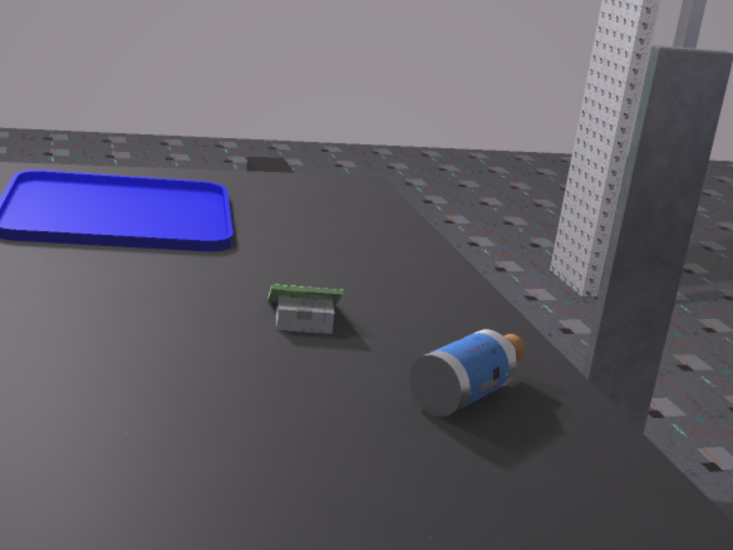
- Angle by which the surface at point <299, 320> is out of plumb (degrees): 0 deg
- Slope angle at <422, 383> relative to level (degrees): 90 deg
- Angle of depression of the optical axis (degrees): 21 deg
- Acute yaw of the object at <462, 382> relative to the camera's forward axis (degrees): 37 deg
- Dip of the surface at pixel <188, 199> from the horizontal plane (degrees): 0 deg
